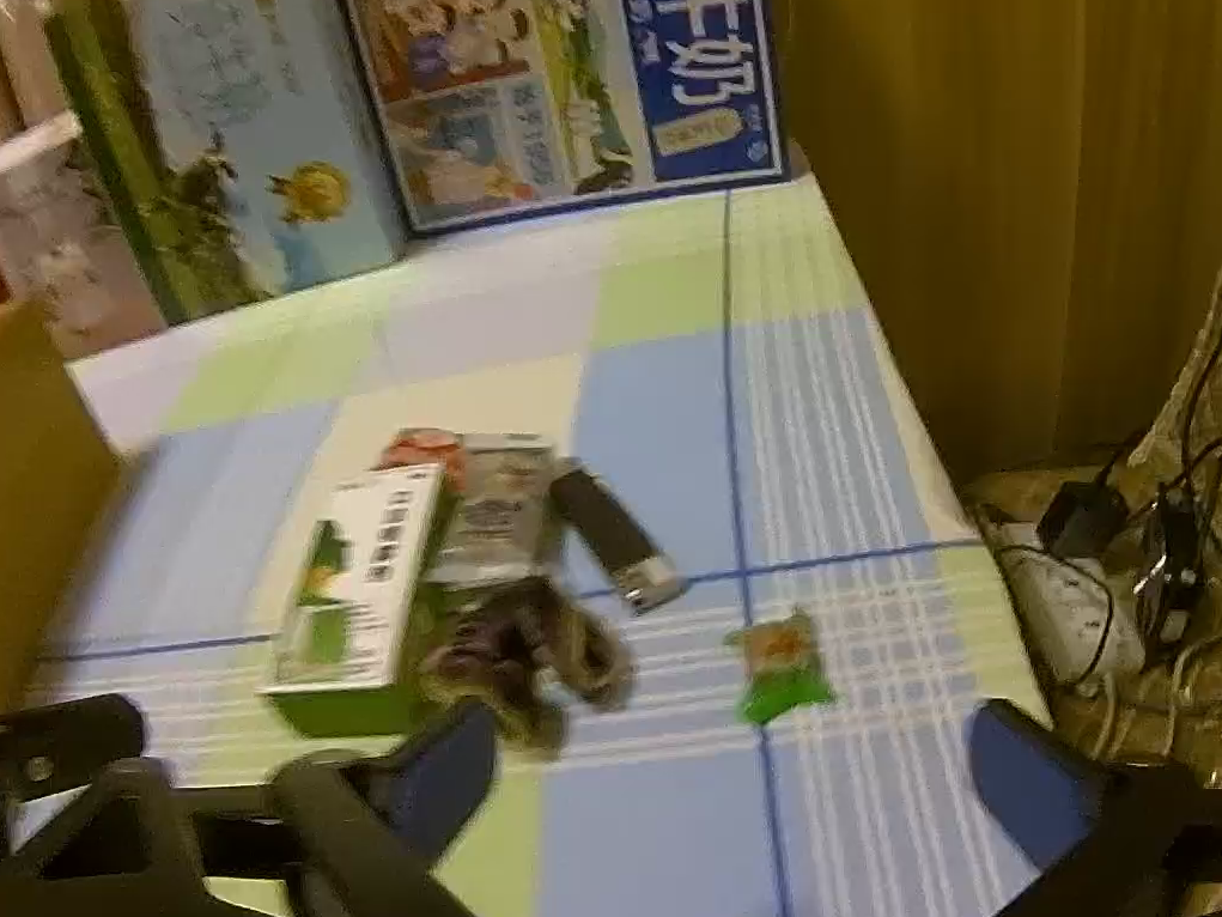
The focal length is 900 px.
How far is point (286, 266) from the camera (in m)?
0.58
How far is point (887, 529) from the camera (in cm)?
35.1
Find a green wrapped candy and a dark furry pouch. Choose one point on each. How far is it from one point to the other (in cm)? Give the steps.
Green wrapped candy: at (783, 669), depth ≈ 30.4 cm
Dark furry pouch: at (532, 657), depth ≈ 29.9 cm
Offset across the image ≈ 8.6 cm
Depth offset = 30.4 − 29.9 = 0.5 cm
Straight-line distance = √(offset across the image² + depth offset²) = √(8.6² + 0.5²) = 8.6 cm
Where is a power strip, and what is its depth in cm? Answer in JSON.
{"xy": [1082, 615], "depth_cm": 64.0}
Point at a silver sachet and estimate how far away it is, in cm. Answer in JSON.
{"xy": [496, 508], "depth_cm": 35.4}
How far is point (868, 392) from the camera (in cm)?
41.5
